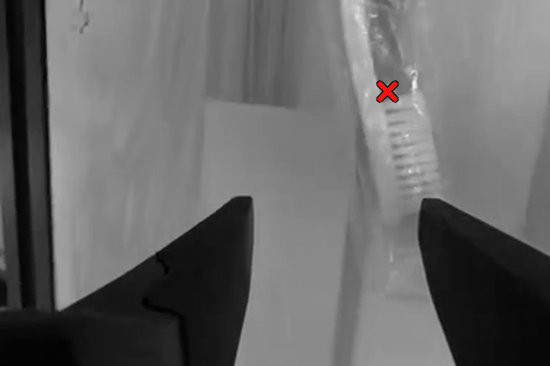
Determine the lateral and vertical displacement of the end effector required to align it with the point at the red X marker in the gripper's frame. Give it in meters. The move is 0.013 m to the right and 0.024 m up.
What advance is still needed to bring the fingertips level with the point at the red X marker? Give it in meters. Close to 0.019 m.
